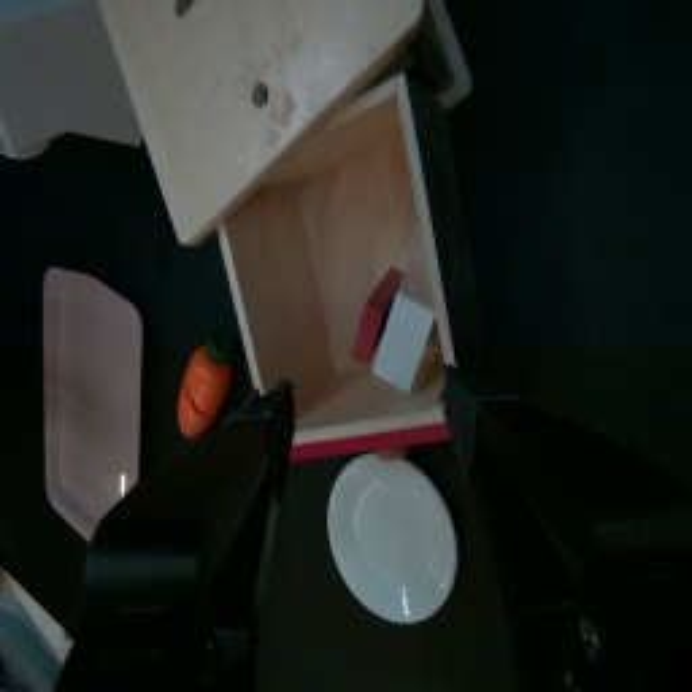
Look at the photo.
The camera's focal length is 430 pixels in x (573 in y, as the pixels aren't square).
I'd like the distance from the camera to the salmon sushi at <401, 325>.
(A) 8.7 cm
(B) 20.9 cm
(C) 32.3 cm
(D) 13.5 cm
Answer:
B
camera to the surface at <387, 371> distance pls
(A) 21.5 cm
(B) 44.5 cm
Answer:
A
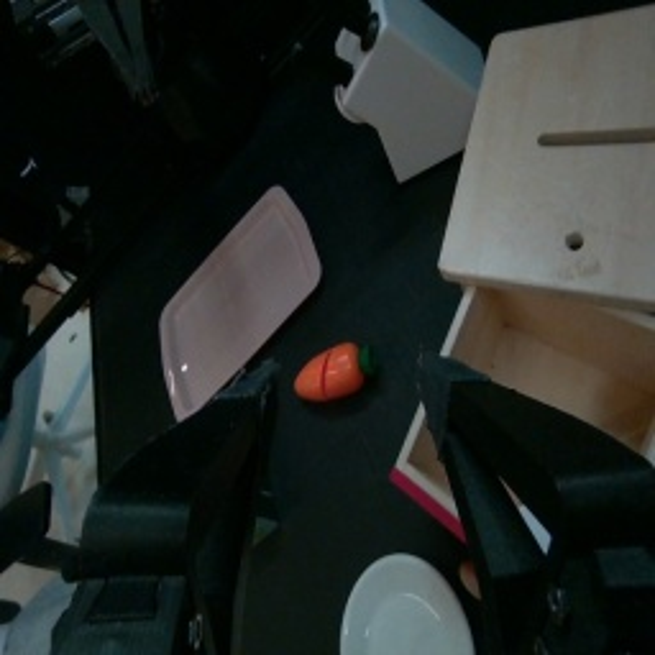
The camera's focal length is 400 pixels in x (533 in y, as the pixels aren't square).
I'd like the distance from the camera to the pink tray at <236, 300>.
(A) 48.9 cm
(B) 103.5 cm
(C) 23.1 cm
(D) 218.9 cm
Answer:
A
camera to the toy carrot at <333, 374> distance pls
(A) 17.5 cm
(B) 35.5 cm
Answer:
B
